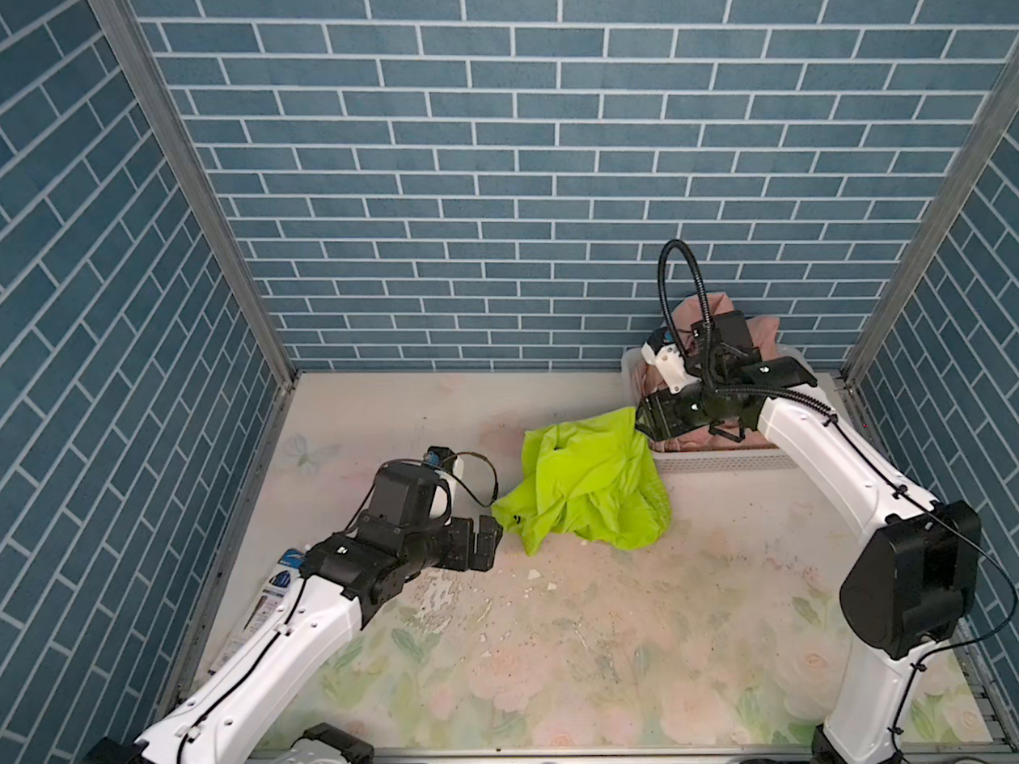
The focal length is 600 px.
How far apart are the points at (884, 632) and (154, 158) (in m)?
1.118
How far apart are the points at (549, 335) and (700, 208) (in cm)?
37.9
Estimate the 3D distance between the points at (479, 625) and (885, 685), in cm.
54.7
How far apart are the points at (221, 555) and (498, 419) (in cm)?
54.6
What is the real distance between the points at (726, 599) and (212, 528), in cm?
86.2
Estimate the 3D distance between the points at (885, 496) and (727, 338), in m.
0.261
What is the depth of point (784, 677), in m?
0.856
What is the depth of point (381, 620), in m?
0.911
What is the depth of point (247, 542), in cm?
100.4
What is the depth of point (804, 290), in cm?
113.2
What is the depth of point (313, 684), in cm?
84.8
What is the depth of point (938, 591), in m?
0.521
